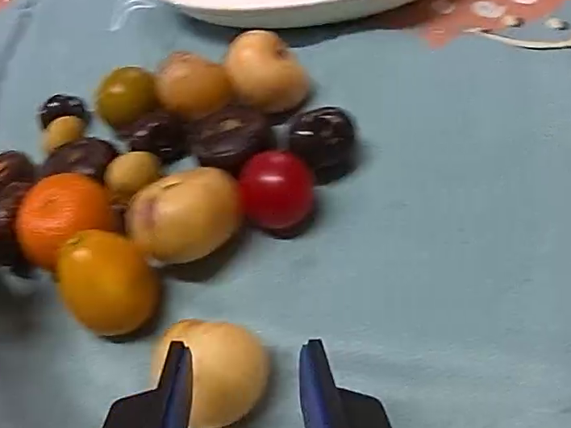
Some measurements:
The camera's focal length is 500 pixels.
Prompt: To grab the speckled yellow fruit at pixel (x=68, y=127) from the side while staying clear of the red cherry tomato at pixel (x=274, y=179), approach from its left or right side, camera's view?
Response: Left

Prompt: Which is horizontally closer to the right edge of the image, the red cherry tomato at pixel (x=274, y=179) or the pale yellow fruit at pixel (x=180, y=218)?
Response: The red cherry tomato

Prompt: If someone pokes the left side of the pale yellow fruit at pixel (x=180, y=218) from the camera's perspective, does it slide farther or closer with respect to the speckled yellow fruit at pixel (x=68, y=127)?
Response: Farther

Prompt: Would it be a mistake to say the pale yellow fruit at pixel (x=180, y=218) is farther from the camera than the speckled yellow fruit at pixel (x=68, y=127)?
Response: Yes

